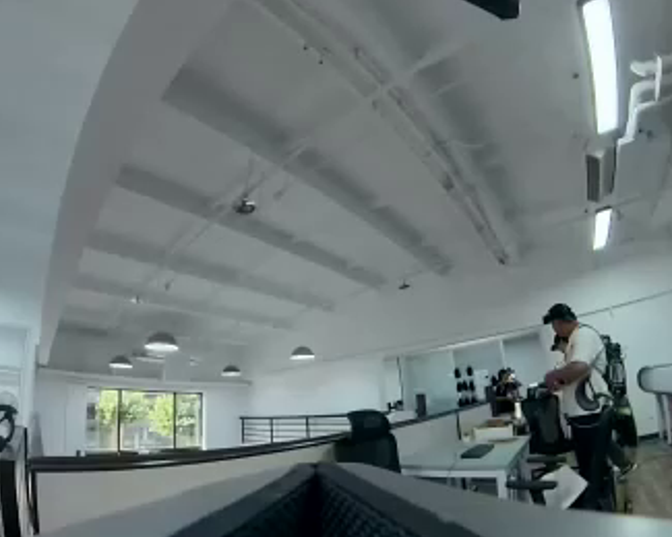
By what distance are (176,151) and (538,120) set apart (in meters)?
3.633

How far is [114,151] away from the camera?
3.512ft

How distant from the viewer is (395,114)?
2.622 m

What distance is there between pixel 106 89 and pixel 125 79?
0.082 m

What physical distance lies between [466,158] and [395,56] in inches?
54.03

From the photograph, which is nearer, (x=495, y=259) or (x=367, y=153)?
(x=367, y=153)

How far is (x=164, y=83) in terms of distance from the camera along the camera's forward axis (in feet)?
2.876

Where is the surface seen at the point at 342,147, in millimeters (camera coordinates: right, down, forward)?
(73, -1255, 3197)

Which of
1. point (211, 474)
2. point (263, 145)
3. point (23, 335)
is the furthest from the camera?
point (23, 335)

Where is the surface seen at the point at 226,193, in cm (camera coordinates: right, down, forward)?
(-134.9, -96.9, 376.3)

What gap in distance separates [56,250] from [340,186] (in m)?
2.982

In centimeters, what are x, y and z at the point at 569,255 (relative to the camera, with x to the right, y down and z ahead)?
(415.5, -34.3, 498.2)

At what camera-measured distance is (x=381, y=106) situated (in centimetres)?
251.5

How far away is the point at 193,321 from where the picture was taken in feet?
20.392

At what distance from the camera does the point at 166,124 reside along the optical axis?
2689 millimetres

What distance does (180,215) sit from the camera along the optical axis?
12.849 ft

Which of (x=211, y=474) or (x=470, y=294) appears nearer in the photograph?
(x=211, y=474)

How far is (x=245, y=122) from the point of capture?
280.5 centimetres

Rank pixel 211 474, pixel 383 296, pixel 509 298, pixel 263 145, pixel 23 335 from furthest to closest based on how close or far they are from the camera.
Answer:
pixel 383 296, pixel 509 298, pixel 23 335, pixel 263 145, pixel 211 474

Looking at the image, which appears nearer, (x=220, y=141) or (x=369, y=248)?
(x=220, y=141)

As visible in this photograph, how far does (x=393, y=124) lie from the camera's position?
2.656m

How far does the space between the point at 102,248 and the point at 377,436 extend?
4546mm

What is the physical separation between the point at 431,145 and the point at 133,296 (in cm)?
533.6
